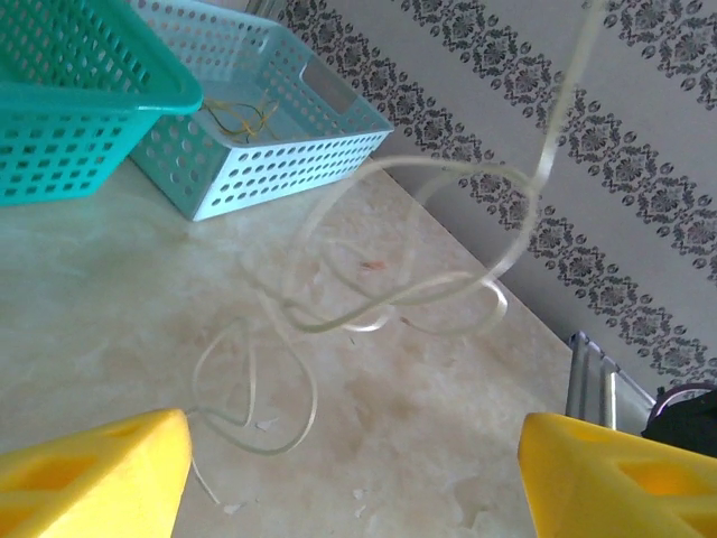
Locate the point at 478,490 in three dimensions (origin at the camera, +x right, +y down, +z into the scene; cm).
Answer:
(9.6, 16.4, 32.9)

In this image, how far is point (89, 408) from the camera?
0.218 meters

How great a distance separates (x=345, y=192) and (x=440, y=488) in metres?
0.339

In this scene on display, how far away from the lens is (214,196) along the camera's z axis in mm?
333

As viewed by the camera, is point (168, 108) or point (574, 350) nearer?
point (168, 108)

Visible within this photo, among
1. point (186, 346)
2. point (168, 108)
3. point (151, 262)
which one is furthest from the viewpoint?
point (151, 262)

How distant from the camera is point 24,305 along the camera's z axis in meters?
0.232

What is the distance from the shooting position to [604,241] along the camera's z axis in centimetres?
60.9

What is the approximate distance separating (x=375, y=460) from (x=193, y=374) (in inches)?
5.22

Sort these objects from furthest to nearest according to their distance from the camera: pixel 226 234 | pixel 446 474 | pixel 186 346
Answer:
pixel 226 234
pixel 446 474
pixel 186 346

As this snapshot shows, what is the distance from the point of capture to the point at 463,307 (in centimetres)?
50.4

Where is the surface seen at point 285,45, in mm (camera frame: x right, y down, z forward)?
(-83, -286, 551)

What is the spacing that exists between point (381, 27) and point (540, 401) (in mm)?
569

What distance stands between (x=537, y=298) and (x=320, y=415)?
491 mm

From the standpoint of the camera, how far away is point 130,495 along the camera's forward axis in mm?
72

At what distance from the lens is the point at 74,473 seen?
7.2 centimetres

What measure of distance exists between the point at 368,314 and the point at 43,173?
10.21 inches

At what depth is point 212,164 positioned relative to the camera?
1.007 ft

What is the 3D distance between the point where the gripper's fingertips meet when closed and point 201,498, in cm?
16.7

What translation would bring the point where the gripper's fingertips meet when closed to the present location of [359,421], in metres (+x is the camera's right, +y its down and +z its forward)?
(0.005, 0.070, 0.215)

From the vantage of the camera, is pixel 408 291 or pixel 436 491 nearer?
pixel 436 491

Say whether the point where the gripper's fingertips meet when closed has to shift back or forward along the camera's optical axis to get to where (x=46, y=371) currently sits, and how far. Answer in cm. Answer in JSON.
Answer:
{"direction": "forward", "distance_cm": 12.4}

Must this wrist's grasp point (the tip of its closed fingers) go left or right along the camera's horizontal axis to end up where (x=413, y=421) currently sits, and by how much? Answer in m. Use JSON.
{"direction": "right", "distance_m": 0.048}

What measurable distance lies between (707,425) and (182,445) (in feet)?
1.226

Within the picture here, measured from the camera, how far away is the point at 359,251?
0.459 meters

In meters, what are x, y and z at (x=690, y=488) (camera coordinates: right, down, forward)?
(0.052, 0.033, 0.067)

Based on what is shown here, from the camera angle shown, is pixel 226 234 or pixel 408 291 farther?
pixel 408 291
